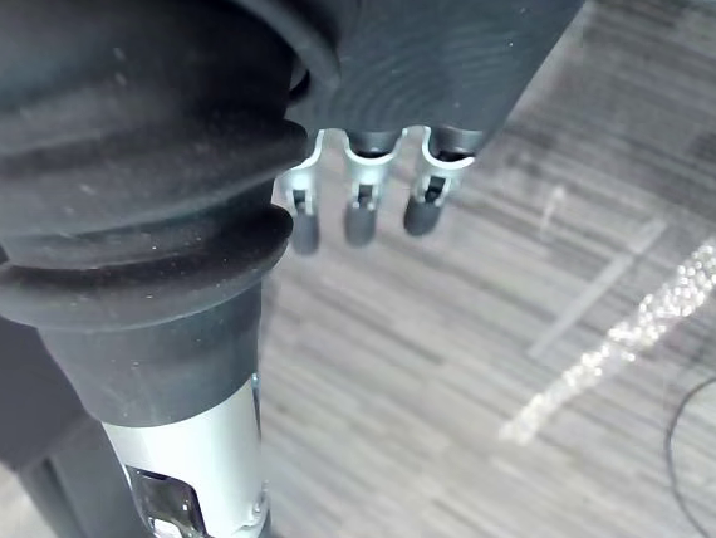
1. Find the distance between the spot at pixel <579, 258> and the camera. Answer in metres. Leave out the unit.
0.638
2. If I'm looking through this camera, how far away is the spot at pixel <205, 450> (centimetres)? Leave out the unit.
6.7
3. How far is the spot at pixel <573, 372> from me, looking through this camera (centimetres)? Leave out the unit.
74.2
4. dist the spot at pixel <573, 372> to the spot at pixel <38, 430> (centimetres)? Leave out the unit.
87.4
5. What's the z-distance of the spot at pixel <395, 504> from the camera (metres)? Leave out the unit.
1.279
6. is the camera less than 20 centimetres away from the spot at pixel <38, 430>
No
